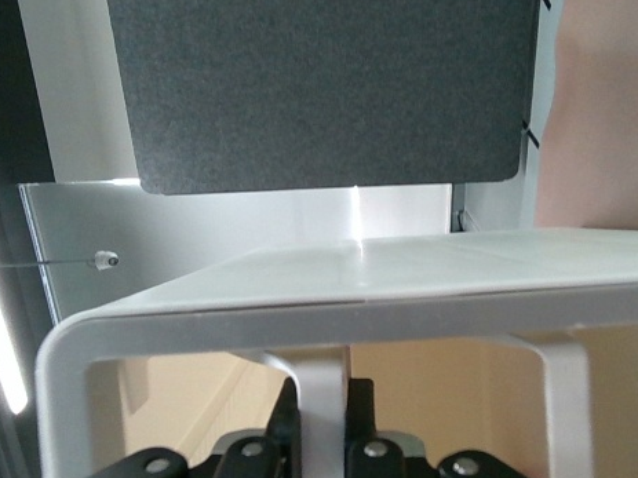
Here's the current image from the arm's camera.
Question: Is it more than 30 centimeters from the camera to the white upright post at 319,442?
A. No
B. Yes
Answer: A

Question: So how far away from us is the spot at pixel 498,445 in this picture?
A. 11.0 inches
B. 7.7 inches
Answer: B

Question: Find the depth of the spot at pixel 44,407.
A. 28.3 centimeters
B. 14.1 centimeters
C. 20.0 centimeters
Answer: B

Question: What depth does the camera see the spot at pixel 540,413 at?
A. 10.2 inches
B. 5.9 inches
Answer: B

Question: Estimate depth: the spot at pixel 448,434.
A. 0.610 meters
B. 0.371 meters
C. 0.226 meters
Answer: C

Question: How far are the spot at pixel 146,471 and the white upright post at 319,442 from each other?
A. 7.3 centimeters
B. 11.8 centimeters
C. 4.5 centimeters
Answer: C

